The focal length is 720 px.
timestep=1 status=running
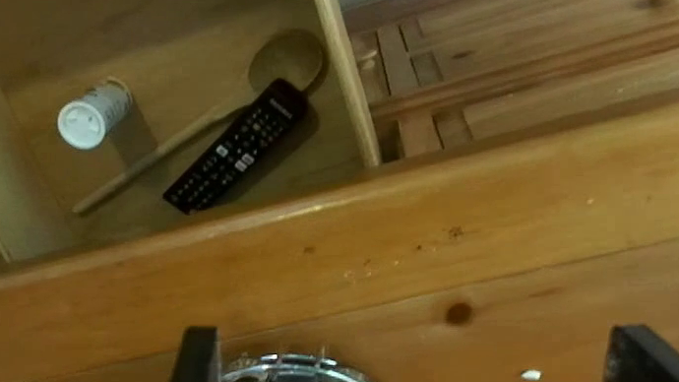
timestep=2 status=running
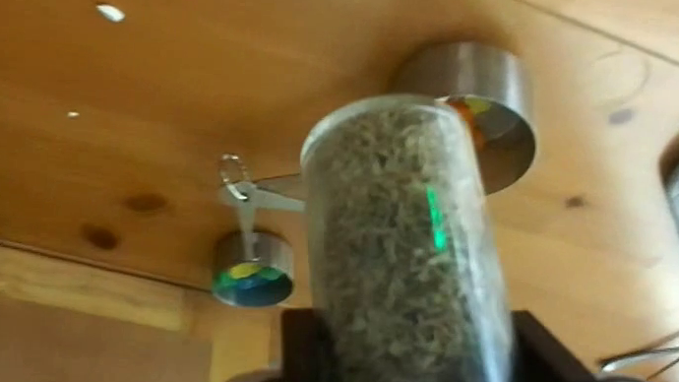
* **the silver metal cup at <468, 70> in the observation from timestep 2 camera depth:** 15 inches.
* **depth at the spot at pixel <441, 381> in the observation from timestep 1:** 20 inches.
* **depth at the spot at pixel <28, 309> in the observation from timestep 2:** 20 inches.
